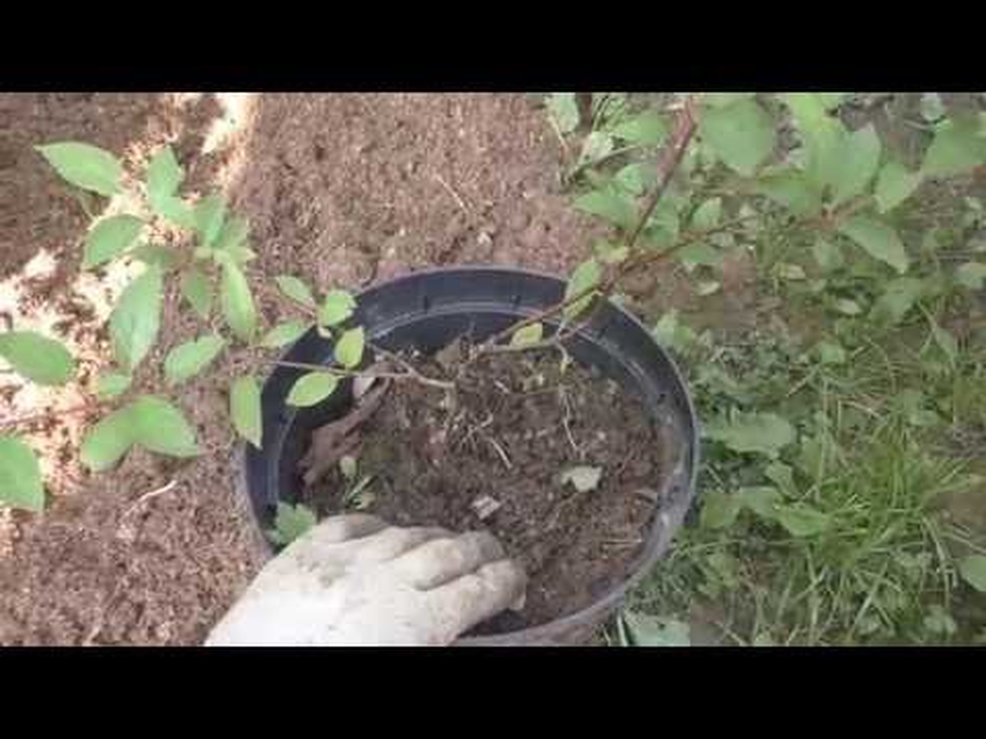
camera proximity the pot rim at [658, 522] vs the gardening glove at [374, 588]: The gardening glove.
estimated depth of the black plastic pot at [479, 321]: 94.2 cm.
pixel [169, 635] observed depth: 93.2 cm.
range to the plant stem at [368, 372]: 86.0 cm.
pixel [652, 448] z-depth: 93.4 cm.
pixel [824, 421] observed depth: 99.3 cm.
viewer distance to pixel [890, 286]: 103.5 cm.
